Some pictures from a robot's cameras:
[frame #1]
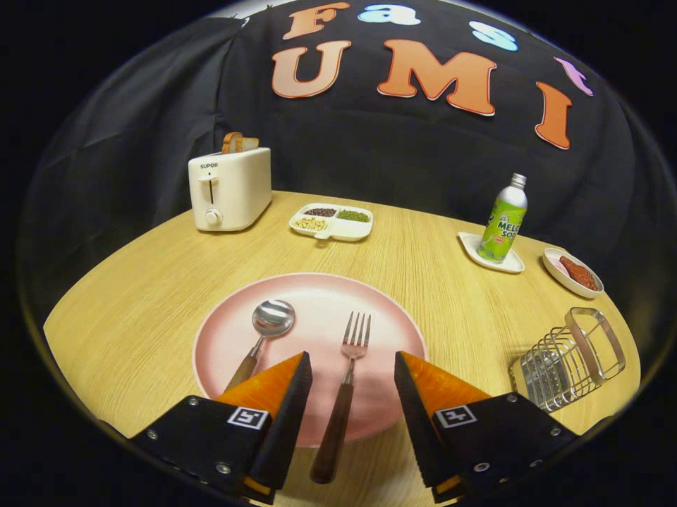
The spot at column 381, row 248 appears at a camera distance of 39.2 cm.
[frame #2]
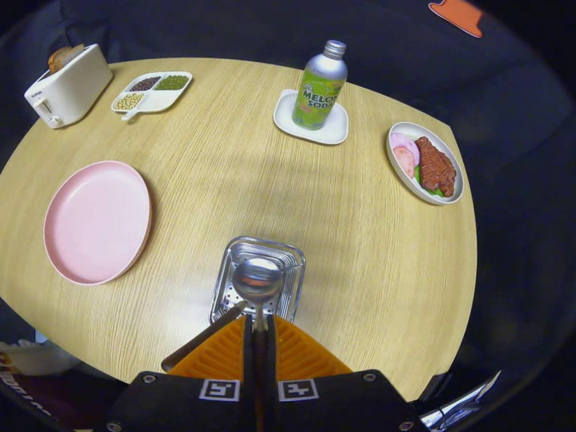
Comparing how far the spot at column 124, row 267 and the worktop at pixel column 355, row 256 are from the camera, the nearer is the spot at column 124, row 267.
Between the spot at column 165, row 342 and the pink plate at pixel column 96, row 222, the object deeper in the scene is the pink plate at pixel column 96, row 222.
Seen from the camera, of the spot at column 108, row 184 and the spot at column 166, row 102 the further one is the spot at column 166, row 102.
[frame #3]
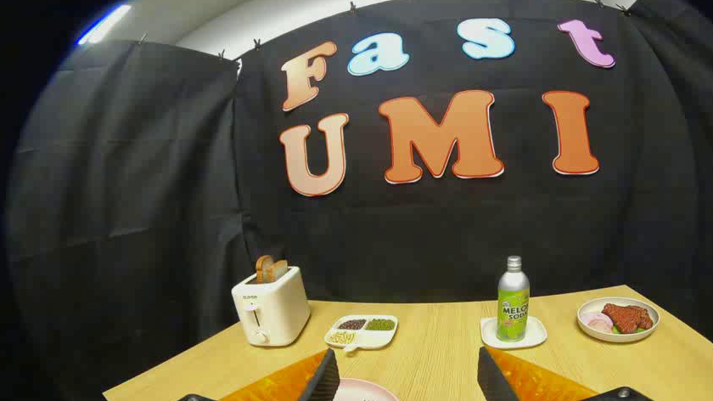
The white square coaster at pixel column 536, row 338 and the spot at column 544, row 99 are 73.7 cm apart.
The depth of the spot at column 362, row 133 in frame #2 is 42.0 cm.
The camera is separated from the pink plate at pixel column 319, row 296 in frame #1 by 25.7 cm.
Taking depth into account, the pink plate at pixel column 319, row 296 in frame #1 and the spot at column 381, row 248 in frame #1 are 17.7 cm apart.
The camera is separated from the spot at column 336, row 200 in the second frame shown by 35.0 cm.
